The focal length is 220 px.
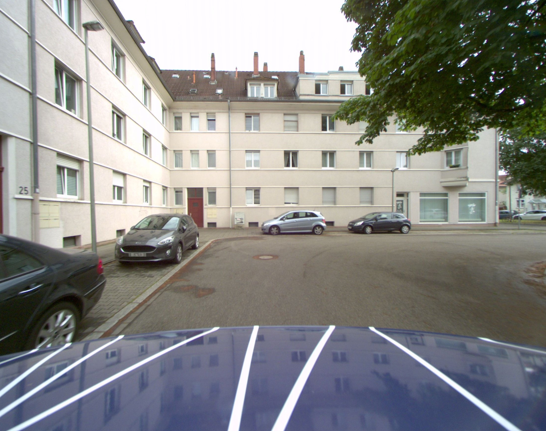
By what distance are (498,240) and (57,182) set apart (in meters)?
19.9

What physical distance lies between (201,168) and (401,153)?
16.5 metres

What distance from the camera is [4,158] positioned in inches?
204

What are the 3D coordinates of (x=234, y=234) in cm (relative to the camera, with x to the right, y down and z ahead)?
(-273, 129, 1540)

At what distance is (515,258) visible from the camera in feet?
27.5

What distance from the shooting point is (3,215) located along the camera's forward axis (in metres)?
5.19

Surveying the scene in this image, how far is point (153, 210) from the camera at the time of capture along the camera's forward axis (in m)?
14.0

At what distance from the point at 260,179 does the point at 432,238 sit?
38.2ft

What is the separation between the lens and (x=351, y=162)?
18.9 metres

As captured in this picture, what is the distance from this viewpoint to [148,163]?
1342 cm

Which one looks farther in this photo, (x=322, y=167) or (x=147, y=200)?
(x=322, y=167)

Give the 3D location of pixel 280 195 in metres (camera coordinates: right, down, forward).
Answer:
(0.52, -1.59, 18.26)

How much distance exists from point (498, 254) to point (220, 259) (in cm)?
1024

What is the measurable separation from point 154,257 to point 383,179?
1855cm

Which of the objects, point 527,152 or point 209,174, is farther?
point 527,152

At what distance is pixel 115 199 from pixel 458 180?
950 inches

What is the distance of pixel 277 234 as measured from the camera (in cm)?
1470

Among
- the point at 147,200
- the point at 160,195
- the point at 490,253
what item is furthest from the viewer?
the point at 160,195

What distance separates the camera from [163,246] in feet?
19.7

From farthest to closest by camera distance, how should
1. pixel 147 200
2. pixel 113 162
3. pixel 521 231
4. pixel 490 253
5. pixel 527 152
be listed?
1. pixel 527 152
2. pixel 521 231
3. pixel 147 200
4. pixel 113 162
5. pixel 490 253

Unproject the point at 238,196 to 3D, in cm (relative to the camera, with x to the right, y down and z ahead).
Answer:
(-283, -155, 1790)

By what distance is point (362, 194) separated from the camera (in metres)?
19.2

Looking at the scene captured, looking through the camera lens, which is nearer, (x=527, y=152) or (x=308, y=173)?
(x=308, y=173)
